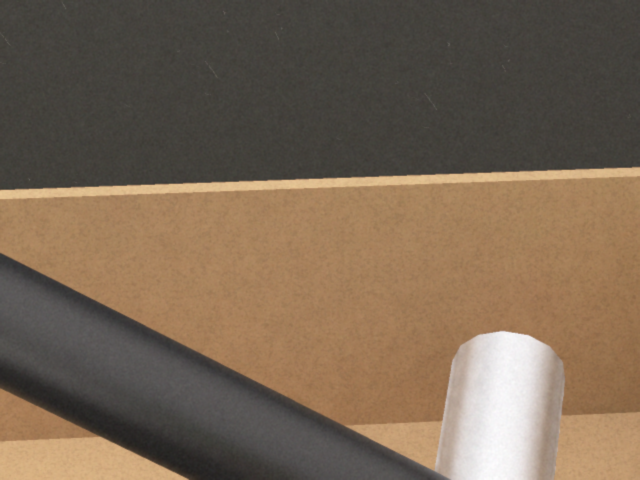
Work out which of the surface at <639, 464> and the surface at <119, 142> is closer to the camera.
surface at <639, 464>
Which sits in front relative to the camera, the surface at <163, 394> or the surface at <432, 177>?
surface at <163, 394>
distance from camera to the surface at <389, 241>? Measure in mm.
477
